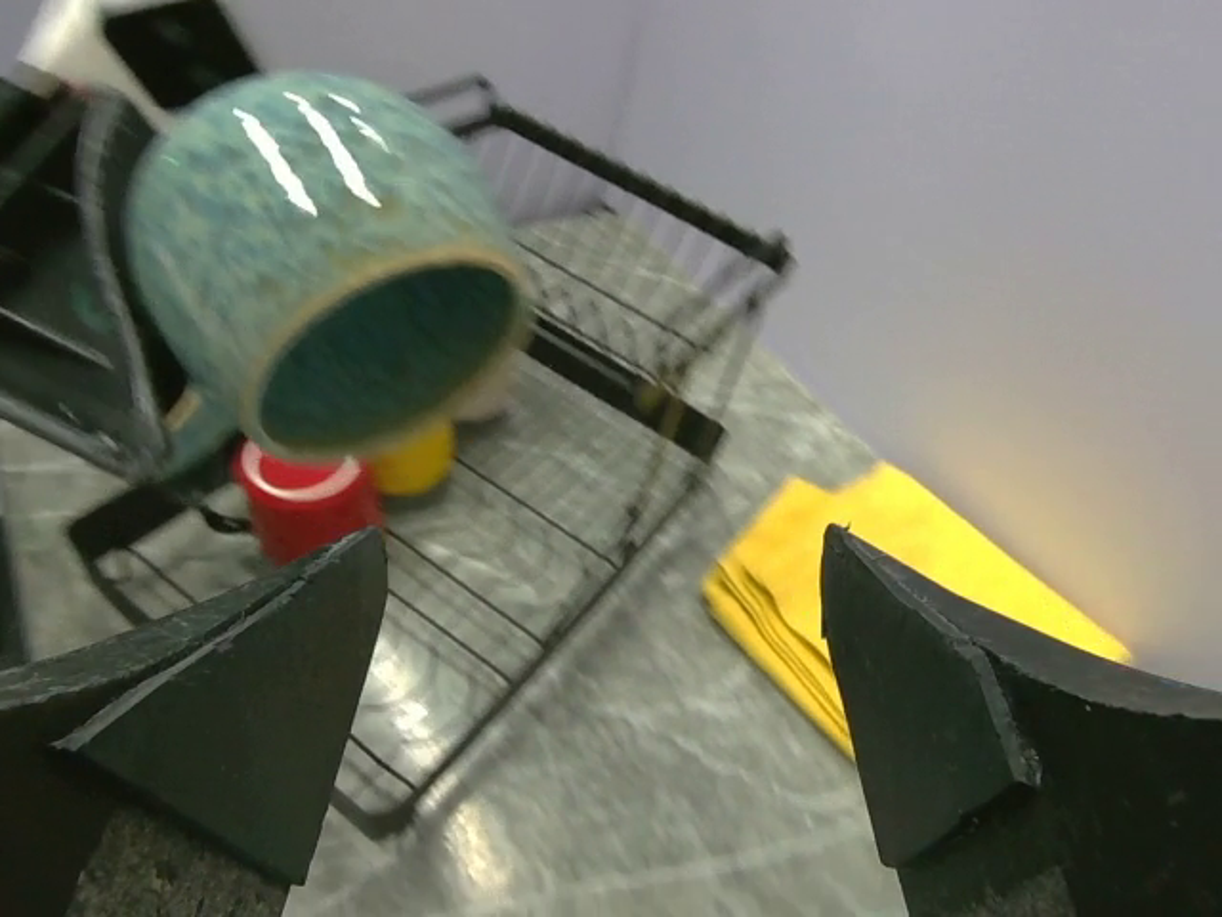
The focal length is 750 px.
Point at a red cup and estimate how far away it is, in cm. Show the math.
Position in the image: (302, 505)
Edge pixels: (251, 507), (363, 468)
Span in the image = sqrt((363 - 251)^2 + (507 - 468)^2) = 119 px
Physical span: about 7.3 cm
Depth = focal length * physical span / span in the image = 750 * 7.3 / 119 = 46.0 cm
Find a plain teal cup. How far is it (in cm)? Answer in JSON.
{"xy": [329, 272], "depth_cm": 18.0}
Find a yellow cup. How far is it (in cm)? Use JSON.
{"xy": [409, 469], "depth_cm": 58.0}
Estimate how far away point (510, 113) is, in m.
0.59
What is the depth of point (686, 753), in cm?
52.4
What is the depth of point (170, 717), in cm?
8.1
